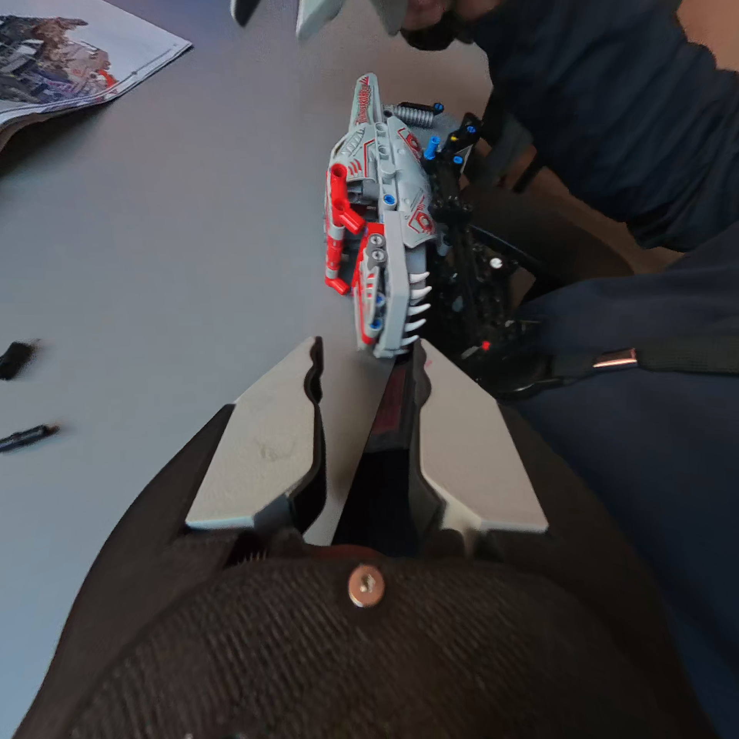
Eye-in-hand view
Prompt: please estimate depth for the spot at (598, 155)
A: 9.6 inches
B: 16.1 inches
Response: A: 9.6 inches

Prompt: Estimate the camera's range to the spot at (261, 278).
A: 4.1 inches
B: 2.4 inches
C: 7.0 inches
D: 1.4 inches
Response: C: 7.0 inches

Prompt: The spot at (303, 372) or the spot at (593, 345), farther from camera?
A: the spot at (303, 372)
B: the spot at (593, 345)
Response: B: the spot at (593, 345)

